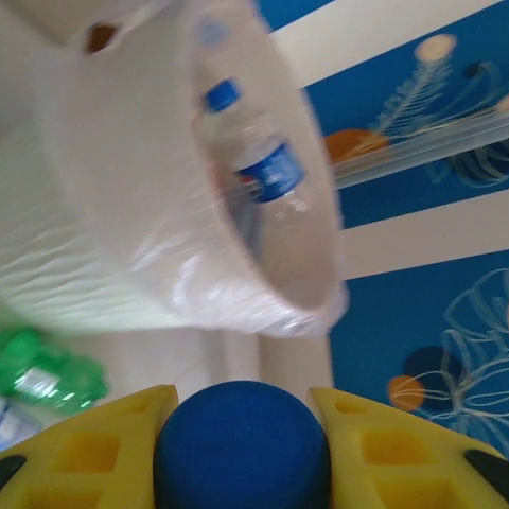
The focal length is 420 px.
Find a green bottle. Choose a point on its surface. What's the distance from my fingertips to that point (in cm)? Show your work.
Where the fingertips would meet: pixel (244, 409), depth ≈ 9.4 cm
Green bottle: pixel (16, 361), depth ≈ 35.6 cm
Ahead = object depth − fingertip depth = 35.6 − 9.4 = 26.2 cm
Right of the fingertips ≈ -19.1 cm
Down from the fingertips ≈ 5.7 cm
Straight-line distance = √(ahead² + right² + down²) = √(26.2² + (-19.1)² + 5.7²) = 32.9 cm
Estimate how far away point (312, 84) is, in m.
0.69
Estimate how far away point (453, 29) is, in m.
0.59
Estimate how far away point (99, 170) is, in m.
0.24
